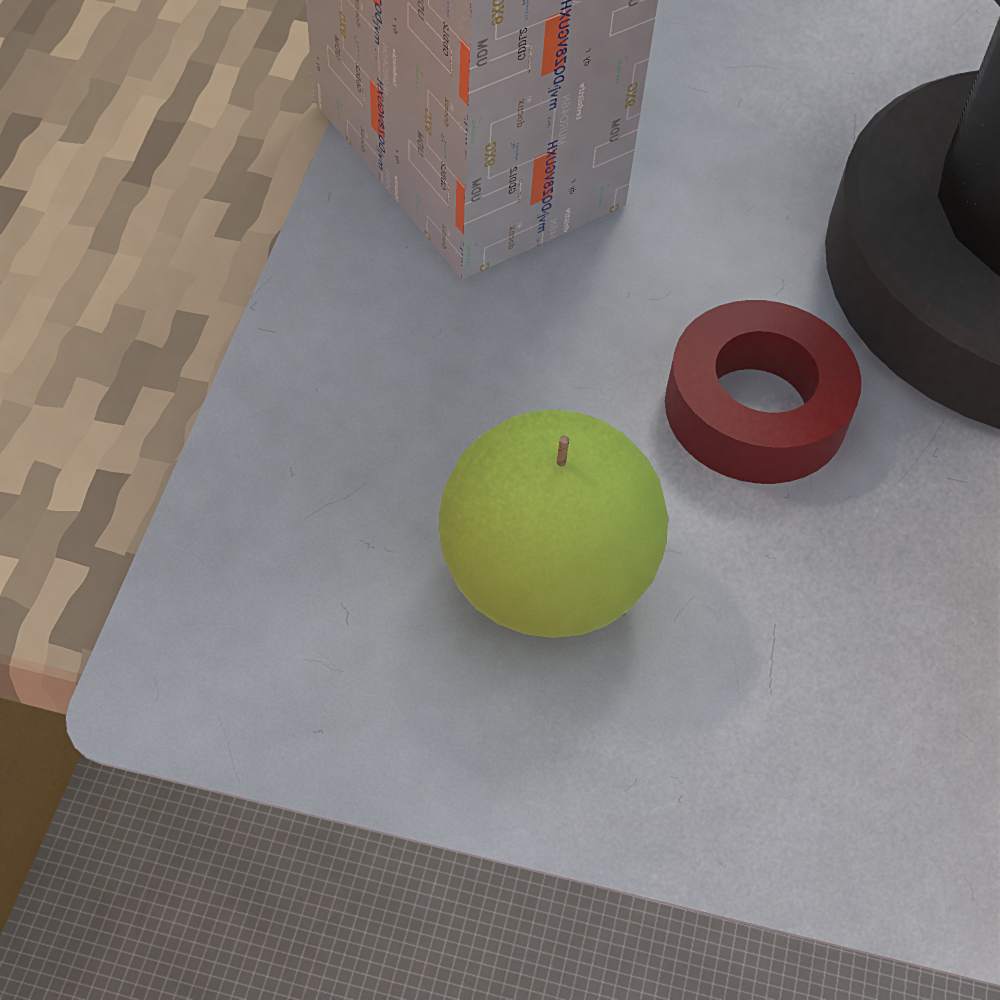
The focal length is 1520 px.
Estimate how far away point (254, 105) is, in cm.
55.1
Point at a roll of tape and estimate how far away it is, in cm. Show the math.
Location: (778, 353)
Endpoints: (671, 364), (851, 419)
Span in pixels = sqrt((851 - 671)^2 + (419 - 364)^2) = 188 px
Physical span ≈ 5.7 cm
Depth = focal length * physical span / span in pixels = 1520 * 5.7 / 188 = 46.1 cm
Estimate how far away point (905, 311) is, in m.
0.467
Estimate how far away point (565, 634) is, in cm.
40.9
